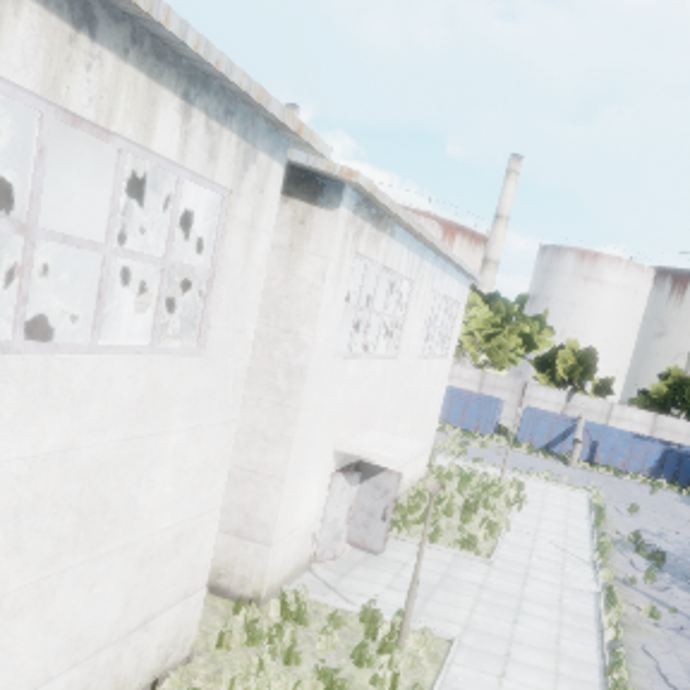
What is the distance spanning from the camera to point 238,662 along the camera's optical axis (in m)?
11.8

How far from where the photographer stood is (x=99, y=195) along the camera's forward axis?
40.0ft

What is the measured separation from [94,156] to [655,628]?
51.4 feet

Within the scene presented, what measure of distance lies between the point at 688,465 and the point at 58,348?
42.8 m

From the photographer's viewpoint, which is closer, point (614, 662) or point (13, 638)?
point (13, 638)

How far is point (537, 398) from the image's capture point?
52480 mm

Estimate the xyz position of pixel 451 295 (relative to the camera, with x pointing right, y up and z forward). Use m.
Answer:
(3.74, 1.53, 26.38)

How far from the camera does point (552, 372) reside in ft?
176

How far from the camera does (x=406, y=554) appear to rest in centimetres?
1963

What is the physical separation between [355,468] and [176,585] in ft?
29.6

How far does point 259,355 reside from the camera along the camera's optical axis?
14451mm

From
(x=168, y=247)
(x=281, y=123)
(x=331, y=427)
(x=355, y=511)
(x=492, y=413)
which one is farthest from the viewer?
(x=492, y=413)

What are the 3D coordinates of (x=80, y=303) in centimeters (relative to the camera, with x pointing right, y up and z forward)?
(-385, 51, 1228)

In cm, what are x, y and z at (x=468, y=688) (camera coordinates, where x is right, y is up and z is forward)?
(217, -603, 1250)

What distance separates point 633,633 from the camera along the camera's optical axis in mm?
16796

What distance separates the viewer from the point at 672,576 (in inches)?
896

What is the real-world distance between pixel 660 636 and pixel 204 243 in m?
13.8

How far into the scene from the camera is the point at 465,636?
14844mm

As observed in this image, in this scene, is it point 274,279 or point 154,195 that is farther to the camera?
point 274,279

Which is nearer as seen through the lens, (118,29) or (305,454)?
(118,29)

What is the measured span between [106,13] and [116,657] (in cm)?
714

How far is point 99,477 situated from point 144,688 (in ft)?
12.8

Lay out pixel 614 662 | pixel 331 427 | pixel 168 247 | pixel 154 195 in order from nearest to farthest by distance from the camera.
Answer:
pixel 168 247, pixel 154 195, pixel 614 662, pixel 331 427
